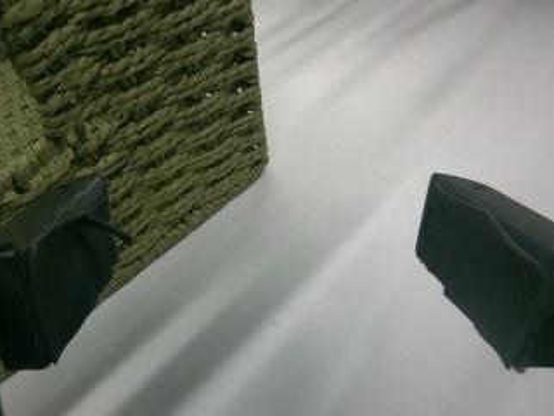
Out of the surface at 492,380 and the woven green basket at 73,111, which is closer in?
woven green basket at 73,111
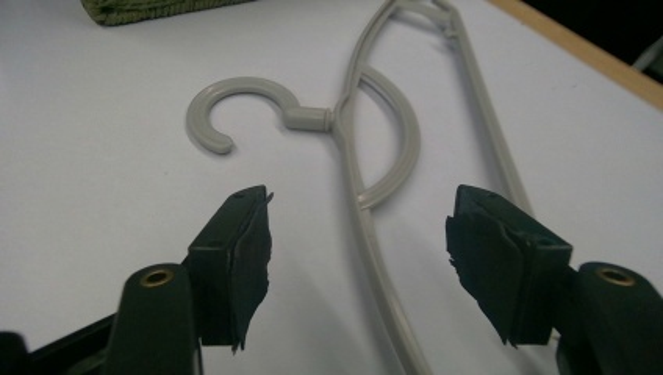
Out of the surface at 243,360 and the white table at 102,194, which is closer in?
surface at 243,360
